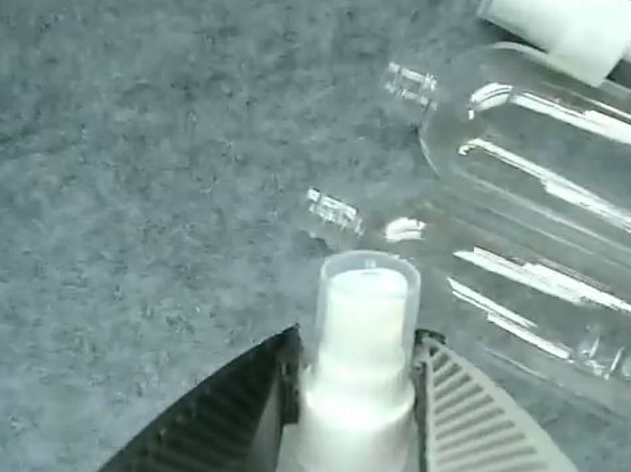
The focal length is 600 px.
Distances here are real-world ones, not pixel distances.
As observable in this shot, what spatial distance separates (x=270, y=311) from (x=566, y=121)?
0.11 metres

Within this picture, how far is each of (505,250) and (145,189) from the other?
125 mm

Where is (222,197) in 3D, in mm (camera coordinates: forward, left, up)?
(210, 32, 13)

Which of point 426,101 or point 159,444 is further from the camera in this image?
point 426,101

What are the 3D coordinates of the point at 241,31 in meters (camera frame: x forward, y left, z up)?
(0.202, 0.024, 0.067)

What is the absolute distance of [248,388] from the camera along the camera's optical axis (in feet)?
0.38

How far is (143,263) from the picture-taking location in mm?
219

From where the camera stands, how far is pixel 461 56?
0.619 feet

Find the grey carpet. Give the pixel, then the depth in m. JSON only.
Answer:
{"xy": [71, 141], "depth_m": 0.219}

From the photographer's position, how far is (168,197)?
21.4 centimetres

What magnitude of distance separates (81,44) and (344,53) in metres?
0.09

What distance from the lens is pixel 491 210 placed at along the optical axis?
192mm

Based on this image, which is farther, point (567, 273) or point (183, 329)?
point (183, 329)

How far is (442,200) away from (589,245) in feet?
0.15

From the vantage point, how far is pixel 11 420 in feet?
0.78

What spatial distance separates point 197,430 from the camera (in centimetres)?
10.0

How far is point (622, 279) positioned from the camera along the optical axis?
0.19m

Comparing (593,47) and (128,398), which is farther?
(128,398)
